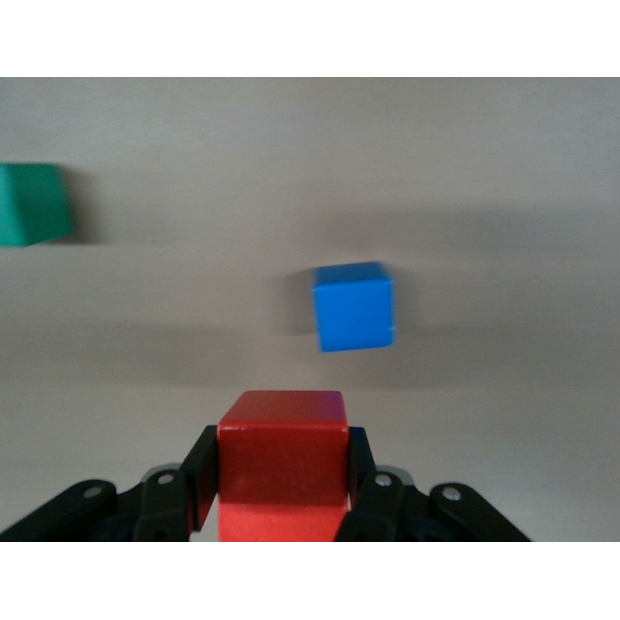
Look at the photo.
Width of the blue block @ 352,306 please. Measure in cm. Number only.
5.1

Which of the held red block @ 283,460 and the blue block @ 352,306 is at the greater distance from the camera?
blue block

